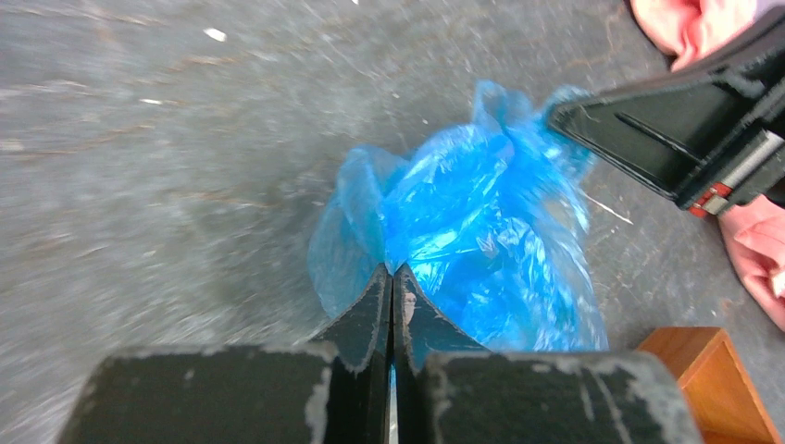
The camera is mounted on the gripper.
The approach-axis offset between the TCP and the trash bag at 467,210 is 41 mm.
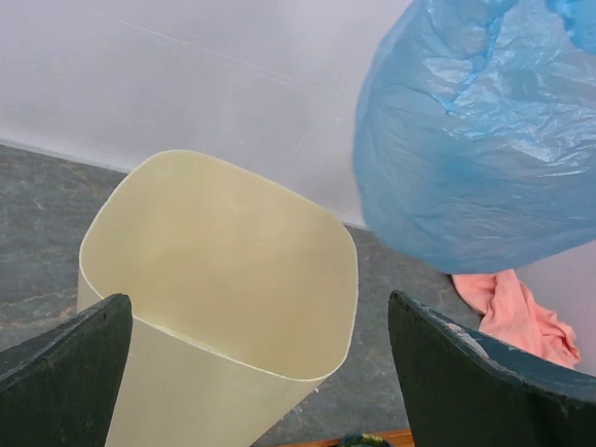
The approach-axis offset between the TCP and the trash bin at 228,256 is 222 mm.
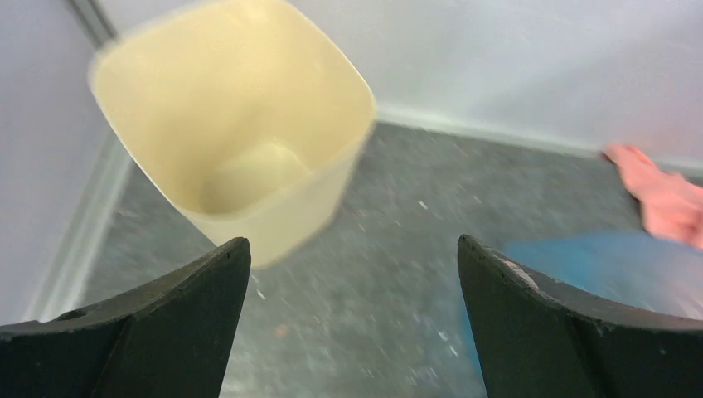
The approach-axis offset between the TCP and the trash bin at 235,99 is 309 mm.
